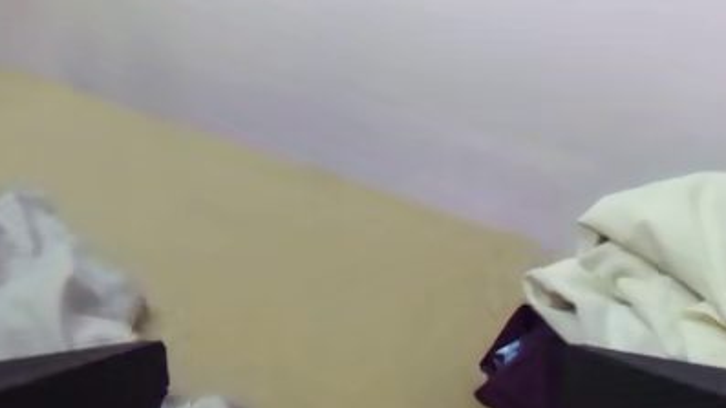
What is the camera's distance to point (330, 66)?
2.418 feet

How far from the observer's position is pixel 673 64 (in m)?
0.55

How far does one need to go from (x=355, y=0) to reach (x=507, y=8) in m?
0.18

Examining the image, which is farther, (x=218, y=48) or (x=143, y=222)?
(x=218, y=48)

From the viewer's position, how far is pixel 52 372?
0.233ft

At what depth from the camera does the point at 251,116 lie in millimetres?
815

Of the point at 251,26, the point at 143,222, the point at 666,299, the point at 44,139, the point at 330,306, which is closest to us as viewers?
the point at 666,299

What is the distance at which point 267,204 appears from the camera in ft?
1.84

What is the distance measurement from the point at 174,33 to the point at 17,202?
17.84 inches

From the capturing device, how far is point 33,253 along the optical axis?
392 mm

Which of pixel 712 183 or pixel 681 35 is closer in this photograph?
pixel 712 183

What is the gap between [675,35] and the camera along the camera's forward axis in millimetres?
545

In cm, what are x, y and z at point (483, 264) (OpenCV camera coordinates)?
(10.0, 5.0, 51.5)

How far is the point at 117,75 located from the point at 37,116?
9.87 inches

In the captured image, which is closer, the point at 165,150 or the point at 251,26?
the point at 165,150

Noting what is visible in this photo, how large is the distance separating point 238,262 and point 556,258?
0.28m

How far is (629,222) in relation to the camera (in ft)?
0.99

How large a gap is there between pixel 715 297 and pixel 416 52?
48.9 cm

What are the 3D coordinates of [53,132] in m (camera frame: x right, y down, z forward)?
(-0.347, -0.080, 0.644)

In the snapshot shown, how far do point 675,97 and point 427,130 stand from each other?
277mm

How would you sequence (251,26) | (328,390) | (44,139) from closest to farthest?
(328,390)
(44,139)
(251,26)

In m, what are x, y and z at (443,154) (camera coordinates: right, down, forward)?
(0.090, -0.055, 0.702)

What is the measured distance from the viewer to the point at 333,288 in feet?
1.49
